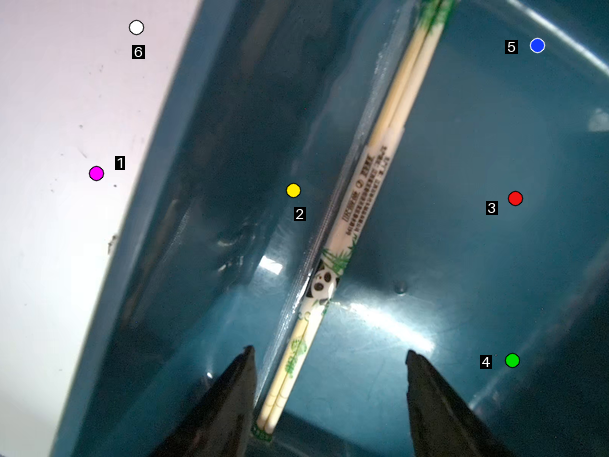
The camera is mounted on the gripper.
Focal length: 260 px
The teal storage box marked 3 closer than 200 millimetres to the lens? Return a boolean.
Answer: True
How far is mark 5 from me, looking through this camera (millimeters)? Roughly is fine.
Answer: 84
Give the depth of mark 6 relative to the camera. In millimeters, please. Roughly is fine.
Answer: 107
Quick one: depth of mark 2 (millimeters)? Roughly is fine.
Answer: 112
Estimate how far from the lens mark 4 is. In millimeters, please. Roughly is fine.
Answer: 115
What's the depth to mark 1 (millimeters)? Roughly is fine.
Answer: 125
